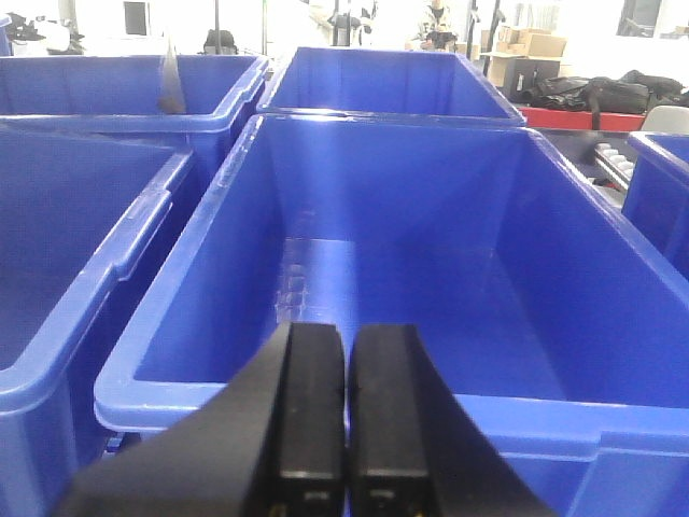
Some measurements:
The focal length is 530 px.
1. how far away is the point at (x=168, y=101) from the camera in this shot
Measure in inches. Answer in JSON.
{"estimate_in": 32}
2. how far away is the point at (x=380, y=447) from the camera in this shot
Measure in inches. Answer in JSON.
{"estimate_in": 3}
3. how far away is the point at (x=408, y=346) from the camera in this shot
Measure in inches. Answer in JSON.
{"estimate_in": 4}
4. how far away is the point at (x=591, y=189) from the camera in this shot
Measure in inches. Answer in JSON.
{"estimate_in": 19}
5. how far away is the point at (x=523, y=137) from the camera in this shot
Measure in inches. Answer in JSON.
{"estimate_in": 25}
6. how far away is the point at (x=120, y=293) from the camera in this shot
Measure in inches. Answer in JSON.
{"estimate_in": 14}
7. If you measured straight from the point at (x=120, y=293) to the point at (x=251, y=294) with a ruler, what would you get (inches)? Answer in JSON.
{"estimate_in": 8}
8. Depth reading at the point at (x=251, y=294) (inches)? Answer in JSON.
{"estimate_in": 21}
